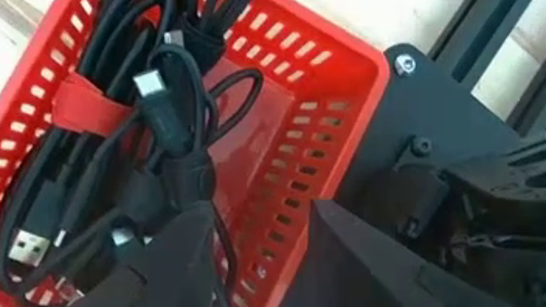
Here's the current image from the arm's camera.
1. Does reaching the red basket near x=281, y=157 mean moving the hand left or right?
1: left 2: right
2
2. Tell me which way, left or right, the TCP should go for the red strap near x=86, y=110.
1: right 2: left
2
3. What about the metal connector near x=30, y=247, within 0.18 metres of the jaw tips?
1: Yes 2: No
1
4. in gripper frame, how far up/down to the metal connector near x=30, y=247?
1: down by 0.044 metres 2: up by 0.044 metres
1
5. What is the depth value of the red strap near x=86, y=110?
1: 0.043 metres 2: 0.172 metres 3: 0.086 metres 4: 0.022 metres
2
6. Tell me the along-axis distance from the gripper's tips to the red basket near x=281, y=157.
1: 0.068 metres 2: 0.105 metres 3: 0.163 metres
2
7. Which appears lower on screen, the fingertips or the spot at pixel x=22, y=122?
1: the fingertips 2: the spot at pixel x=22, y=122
1
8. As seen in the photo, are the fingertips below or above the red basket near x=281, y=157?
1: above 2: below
2
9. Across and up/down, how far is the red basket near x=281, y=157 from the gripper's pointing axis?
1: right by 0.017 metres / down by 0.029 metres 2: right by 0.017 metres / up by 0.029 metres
1
